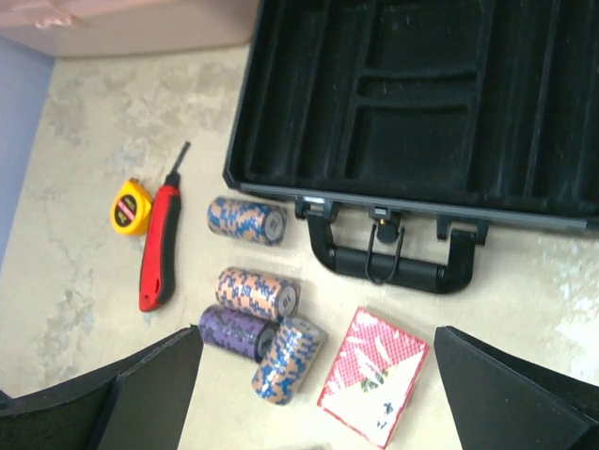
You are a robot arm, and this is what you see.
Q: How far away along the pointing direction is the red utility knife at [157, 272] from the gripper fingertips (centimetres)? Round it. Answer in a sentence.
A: The axial distance from the jaws to the red utility knife at [157, 272] is 22 centimetres.
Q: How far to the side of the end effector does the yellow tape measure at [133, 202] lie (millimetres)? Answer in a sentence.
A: The TCP must translate sideways to align with the yellow tape measure at [133, 202], by 219 millimetres to the left.
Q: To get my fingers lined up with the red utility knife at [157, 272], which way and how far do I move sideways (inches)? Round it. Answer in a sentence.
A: To line the gripper up with the red utility knife at [157, 272], it needs to move 7 inches to the left.
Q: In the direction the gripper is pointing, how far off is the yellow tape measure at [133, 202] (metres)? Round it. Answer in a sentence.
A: The approach depth from the fingertips to the yellow tape measure at [133, 202] is about 0.30 metres.
